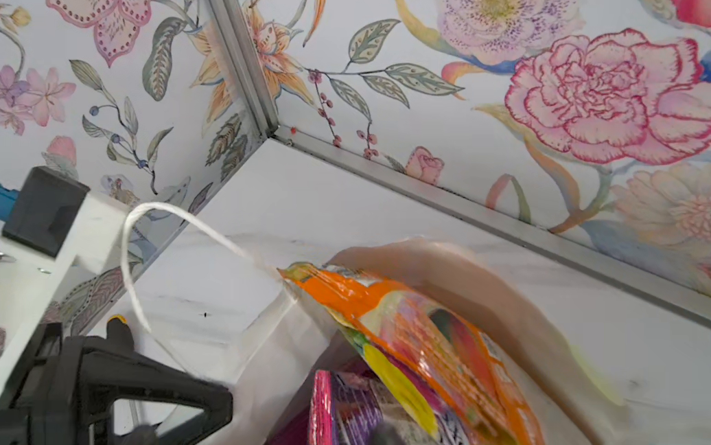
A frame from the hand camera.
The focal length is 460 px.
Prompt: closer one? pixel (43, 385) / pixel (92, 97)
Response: pixel (43, 385)

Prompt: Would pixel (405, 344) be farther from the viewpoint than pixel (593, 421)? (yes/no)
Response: no

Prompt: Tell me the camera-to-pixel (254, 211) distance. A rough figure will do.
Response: 630 millimeters

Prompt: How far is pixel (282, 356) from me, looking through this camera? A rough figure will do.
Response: 261 millimeters

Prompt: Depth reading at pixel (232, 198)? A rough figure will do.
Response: 652 millimeters

